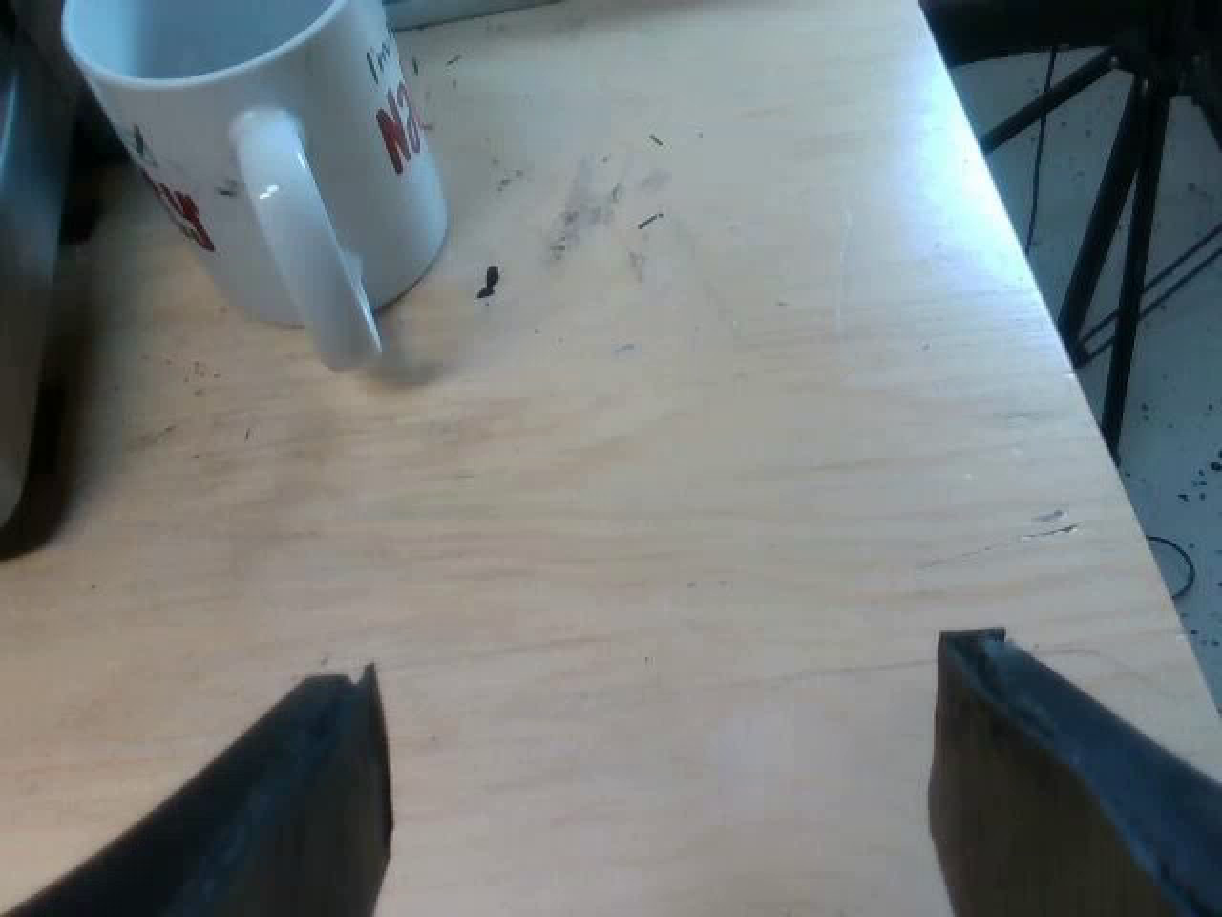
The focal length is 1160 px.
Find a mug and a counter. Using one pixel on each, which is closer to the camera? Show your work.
Mug: pixel (249, 153), depth: about 29.5 cm
Counter: pixel (726, 442), depth: about 33.3 cm
Comparison: 29.5 < 33.3
Answer: mug
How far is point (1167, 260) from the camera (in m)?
1.323
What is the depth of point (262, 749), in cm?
9.4
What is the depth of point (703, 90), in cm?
41.4
